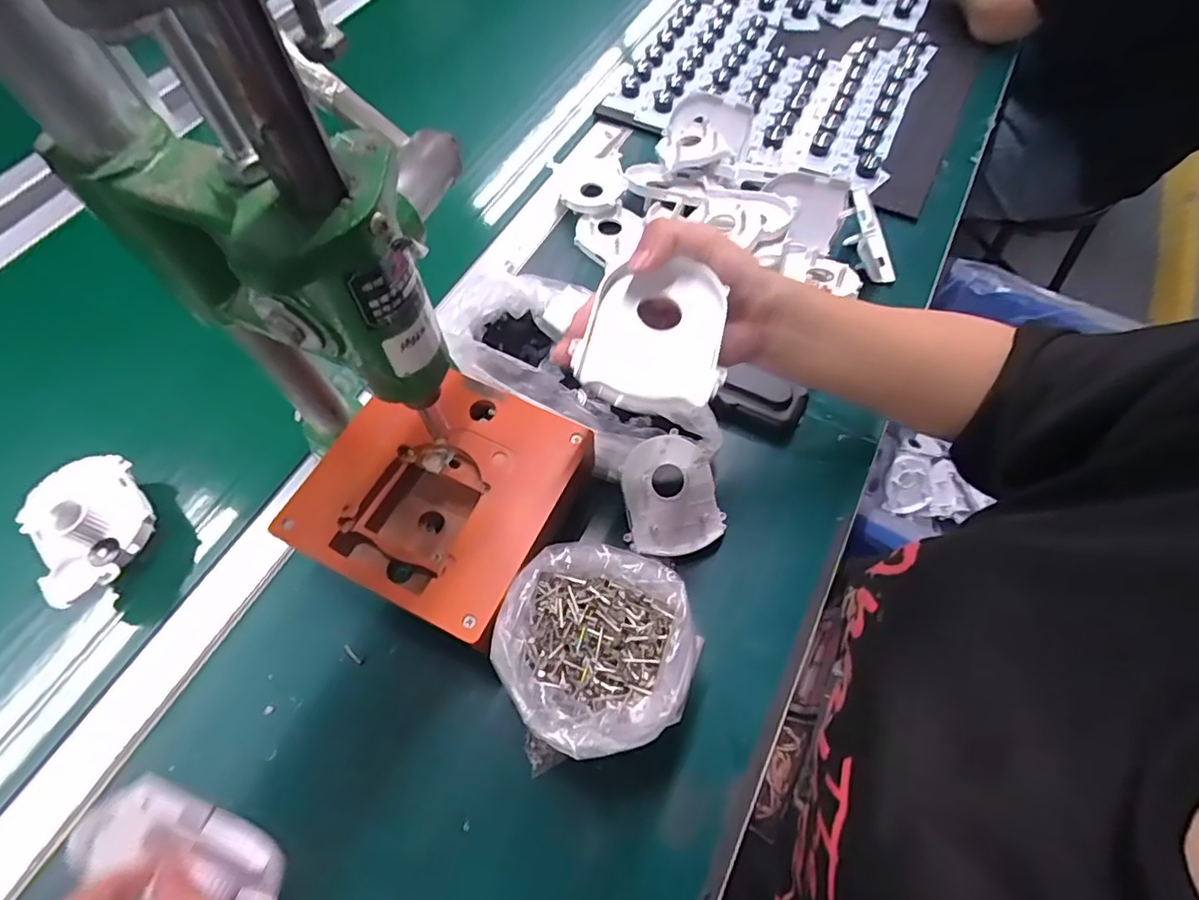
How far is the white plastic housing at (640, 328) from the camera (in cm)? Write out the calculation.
Endpoints: (573, 346), (720, 346)
True size ≈ 7.5 cm
Size in pixels = 720 - 573 = 147 px
Focal length ≈ 570 px
Depth = focal length * true size / size in pixels = 570 * 7.5 / 147 = 29.1 cm
